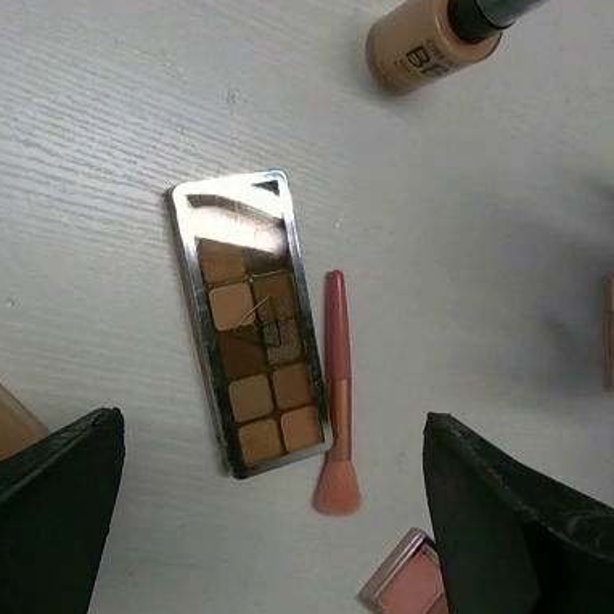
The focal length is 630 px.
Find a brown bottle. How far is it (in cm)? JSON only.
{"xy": [450, 26], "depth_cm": 24.8}
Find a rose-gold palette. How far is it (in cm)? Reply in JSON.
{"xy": [404, 592], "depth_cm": 32.9}
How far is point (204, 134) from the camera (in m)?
0.268
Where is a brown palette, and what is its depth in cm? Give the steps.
Position in the image: (253, 322)
Endpoints: (226, 178), (282, 464)
Span in pixels = √((282 - 226)² + (464 - 178)²) = 291 px
Real span ≈ 12.9 cm
Distance = focal length · real span / span in pixels = 630 · 12.9 / 291 = 27.9 cm
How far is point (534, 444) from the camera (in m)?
0.361
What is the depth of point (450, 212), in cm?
32.1
